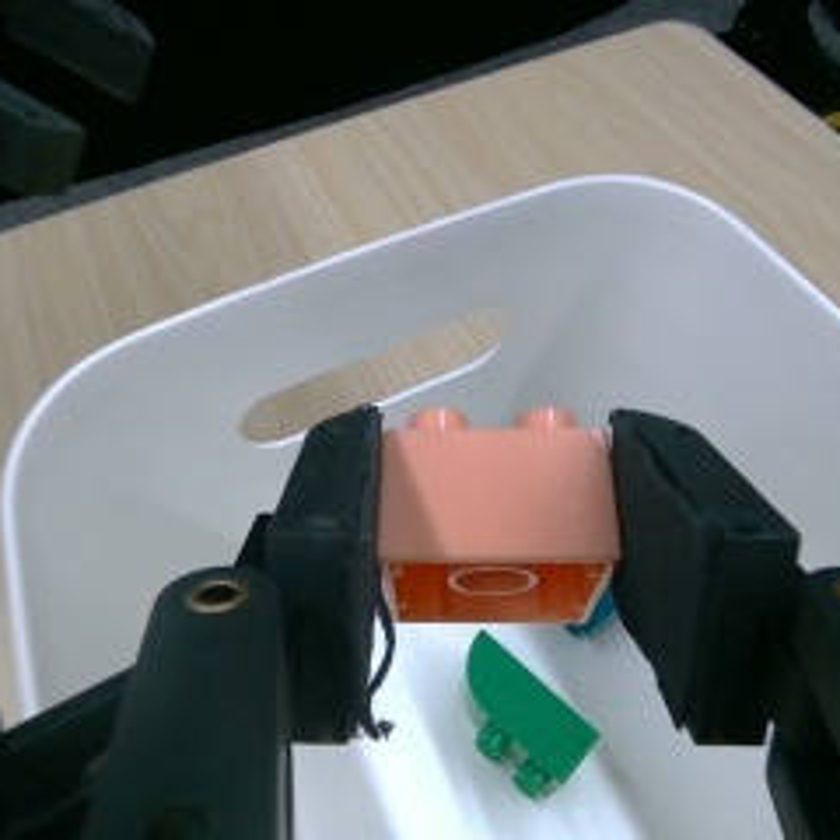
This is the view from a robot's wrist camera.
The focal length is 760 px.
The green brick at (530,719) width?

1.7 in

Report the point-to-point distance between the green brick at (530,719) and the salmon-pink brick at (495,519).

6.1 in

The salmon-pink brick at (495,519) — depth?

3.8 in

